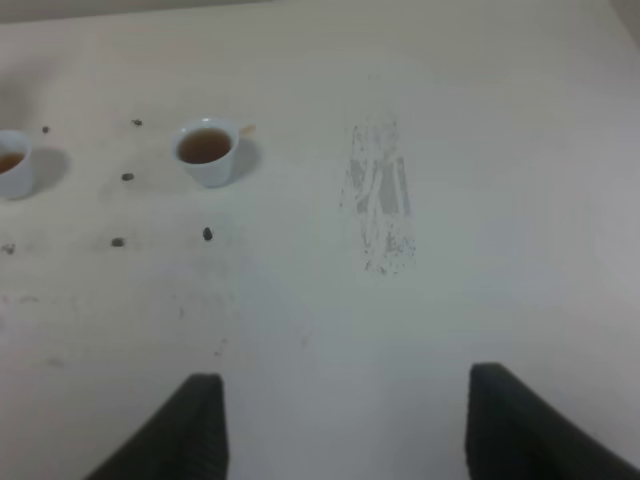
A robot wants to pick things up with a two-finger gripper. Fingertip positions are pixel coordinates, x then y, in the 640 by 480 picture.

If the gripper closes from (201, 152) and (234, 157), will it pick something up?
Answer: No

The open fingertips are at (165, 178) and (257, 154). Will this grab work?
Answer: Yes

